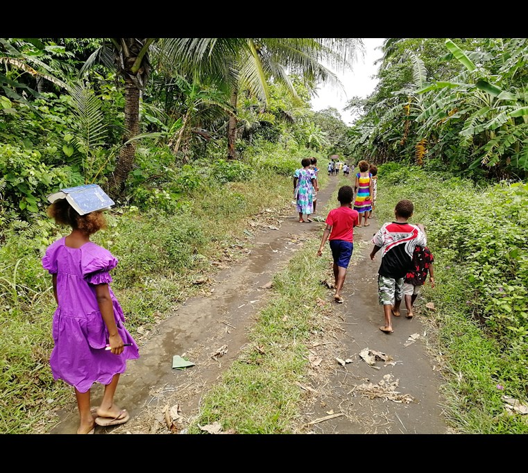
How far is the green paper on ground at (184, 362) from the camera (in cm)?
314.5
